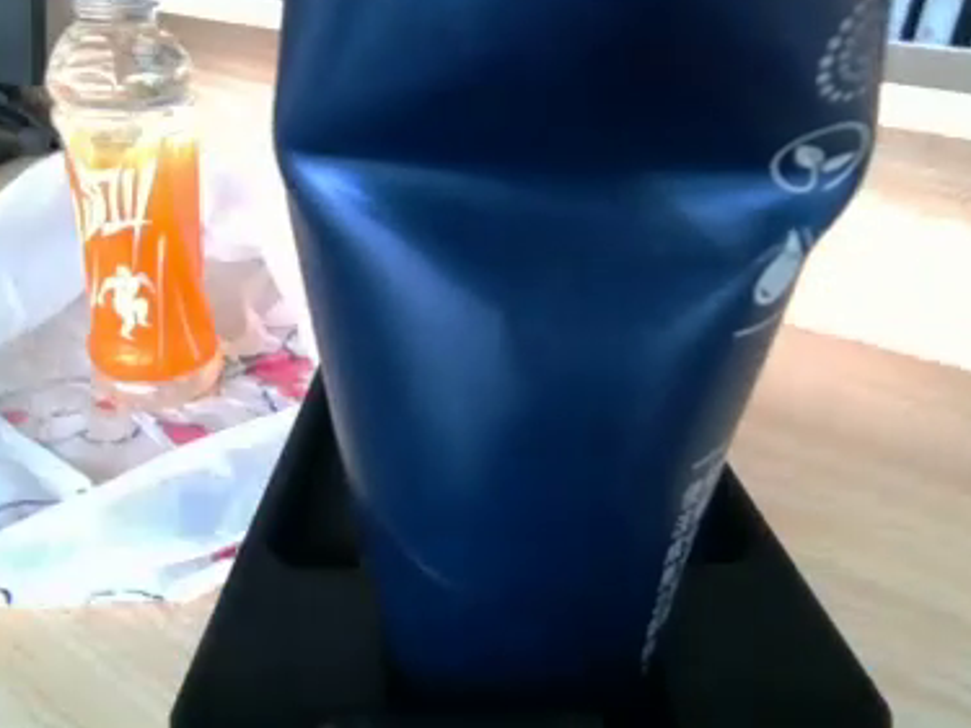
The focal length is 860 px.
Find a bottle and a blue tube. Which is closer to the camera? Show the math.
Bottle: at (120, 68), depth: about 37.8 cm
Blue tube: at (581, 68), depth: about 4.2 cm
Compare the depths: 4.2 < 37.8
Closer to the camera: blue tube
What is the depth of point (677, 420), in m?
0.054
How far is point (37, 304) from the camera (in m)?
0.493
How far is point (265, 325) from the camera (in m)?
0.517
